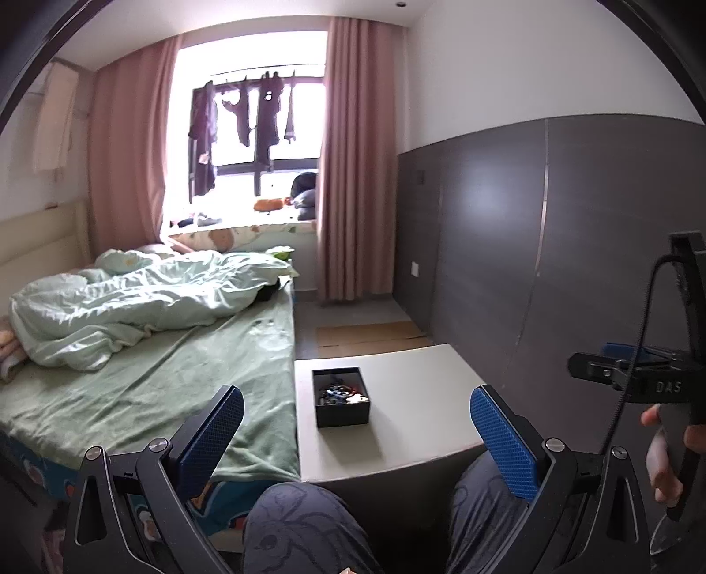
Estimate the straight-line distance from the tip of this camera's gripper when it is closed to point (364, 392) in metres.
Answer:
0.40

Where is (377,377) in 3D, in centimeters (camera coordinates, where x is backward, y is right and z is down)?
(-62.1, 5.4, 16.4)

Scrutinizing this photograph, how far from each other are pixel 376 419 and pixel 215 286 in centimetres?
78.6

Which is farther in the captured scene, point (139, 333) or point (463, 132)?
point (463, 132)

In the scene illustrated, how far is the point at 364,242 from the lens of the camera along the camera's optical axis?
1.96 m

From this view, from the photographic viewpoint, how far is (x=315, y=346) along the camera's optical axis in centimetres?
155.7

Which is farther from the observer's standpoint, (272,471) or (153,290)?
(153,290)

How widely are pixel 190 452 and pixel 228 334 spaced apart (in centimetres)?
79.4

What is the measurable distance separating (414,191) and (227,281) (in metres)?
1.27

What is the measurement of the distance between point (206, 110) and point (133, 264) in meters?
1.47

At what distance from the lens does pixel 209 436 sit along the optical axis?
0.08 meters

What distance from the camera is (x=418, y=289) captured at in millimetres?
1723

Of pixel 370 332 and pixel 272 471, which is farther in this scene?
pixel 370 332

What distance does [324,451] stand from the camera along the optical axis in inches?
16.53

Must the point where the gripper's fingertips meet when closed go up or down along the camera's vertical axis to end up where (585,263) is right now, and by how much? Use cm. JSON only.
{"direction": "up", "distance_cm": 15.7}

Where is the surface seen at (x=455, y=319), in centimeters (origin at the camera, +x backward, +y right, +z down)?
(-131.8, 50.8, 6.1)

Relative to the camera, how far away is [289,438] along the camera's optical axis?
446 millimetres

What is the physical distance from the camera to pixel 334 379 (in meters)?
0.56

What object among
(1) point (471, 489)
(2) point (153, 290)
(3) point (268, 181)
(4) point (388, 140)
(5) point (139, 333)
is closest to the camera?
(1) point (471, 489)

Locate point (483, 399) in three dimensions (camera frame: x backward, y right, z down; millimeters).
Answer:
(-102, 55, 39)

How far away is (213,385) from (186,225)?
2.11 meters

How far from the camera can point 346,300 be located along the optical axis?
2.17m

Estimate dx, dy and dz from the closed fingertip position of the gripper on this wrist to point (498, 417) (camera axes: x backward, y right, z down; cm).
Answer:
(4.3, 5.5, 0.7)

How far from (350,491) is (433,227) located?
4.569ft

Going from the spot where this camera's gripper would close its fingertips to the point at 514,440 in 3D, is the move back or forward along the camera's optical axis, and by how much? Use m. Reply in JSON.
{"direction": "back", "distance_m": 0.056}

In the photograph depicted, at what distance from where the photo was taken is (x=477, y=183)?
3.323 feet

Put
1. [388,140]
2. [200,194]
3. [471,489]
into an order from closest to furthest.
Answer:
[471,489] → [388,140] → [200,194]
